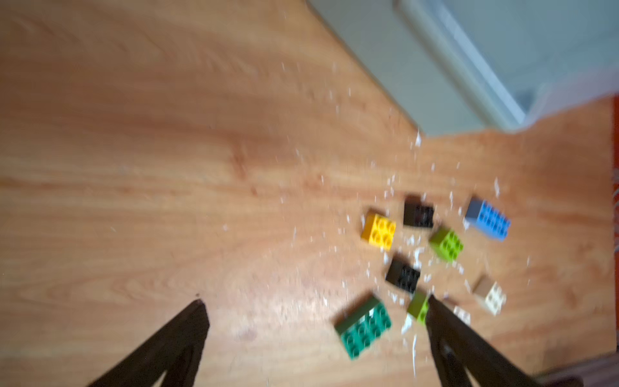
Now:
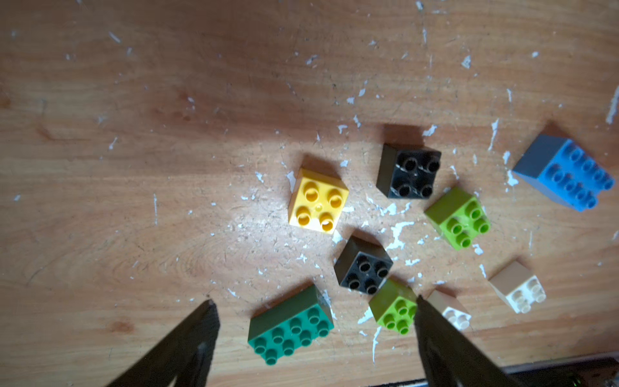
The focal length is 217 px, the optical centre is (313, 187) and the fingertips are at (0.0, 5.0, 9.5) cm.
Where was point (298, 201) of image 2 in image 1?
[374, 227]
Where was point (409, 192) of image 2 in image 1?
[423, 225]
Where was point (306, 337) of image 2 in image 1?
[377, 330]
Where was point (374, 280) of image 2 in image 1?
[413, 282]
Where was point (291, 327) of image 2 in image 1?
[368, 321]
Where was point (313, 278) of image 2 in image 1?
[373, 289]
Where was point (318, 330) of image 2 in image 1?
[384, 324]
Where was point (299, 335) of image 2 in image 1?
[372, 330]
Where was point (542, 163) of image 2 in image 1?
[477, 211]
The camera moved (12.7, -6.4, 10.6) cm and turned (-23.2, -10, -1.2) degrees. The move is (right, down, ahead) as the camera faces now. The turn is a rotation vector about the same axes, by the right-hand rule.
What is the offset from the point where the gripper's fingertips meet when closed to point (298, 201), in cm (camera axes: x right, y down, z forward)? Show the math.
Same point in image 1: (374, 227)
Lens distortion: small
Corrected for the turn = (374, 227) rotated by (23.2, 10, 1.2) degrees = (419, 139)
Disparity in x = 419 - 298 = 121 px
Pixels from centre = 419 - 313 = 106 px
Depth = (focal length * move right - pixels from centre * move ahead) / disparity = (217 * 12.7 - 106 * 10.6) / 121 = (2755.9 - 1123.6) / 121 = 1632.3 / 121 = 13.5 cm
Right of the camera = (x - centre x) * depth / focal length = (298 - 313) * 13.5 / 217 = -0.9 cm
Down from the camera = (y - centre y) * depth / focal length = (201 - 187) * 13.5 / 217 = 0.9 cm
From the fingertips = (right, down, depth) - fingertips = (-0.9, 0.9, 13.5) - (0.0, 5.0, 9.5) = (-0.9, -4.1, 4.0) cm
Would closing now pinch that exact spot? no
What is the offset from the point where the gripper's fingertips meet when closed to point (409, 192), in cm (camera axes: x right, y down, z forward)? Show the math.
Same point in image 1: (423, 225)
Lens distortion: small
Corrected for the turn = (423, 225) rotated by (23.2, 10, 1.2) degrees = (478, 138)
Disparity in x = 478 - 409 = 69 px
Pixels from centre = 478 - 313 = 165 px
Depth = (focal length * move right - pixels from centre * move ahead) / disparity = (217 * 12.7 - 165 * 10.6) / 69 = (2755.9 - 1749) / 69 = 1006.9 / 69 = 14.6 cm
Right of the camera = (x - centre x) * depth / focal length = (409 - 313) * 14.6 / 217 = 6.5 cm
Down from the camera = (y - centre y) * depth / focal length = (192 - 187) * 14.6 / 217 = 0.3 cm
From the fingertips = (right, down, depth) - fingertips = (6.5, 0.3, 14.6) - (0.0, 5.0, 9.5) = (6.5, -4.7, 5.1) cm
Would closing now pinch that exact spot? no
